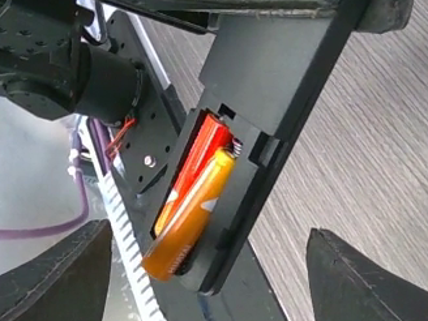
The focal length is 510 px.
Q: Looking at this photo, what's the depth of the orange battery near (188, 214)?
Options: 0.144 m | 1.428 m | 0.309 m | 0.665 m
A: 0.144 m
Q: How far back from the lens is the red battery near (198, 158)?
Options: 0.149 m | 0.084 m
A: 0.149 m
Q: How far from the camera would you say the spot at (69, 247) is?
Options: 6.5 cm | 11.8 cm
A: 11.8 cm
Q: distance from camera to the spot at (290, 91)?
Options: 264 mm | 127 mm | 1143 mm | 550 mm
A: 127 mm
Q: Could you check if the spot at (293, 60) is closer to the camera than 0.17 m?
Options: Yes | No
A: Yes
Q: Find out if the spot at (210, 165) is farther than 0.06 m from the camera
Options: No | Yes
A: Yes
